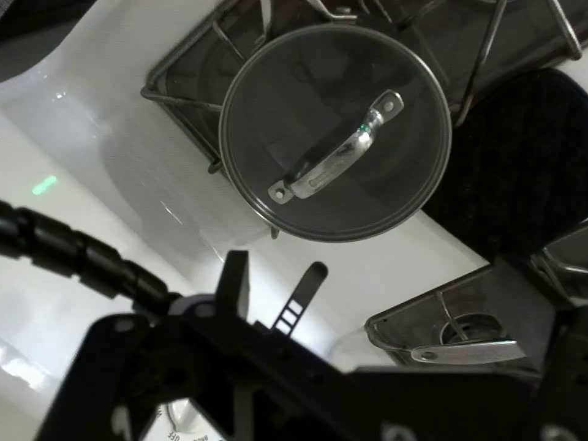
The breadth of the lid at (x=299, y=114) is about 16.5 cm.
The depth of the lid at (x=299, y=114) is 33.6 cm.
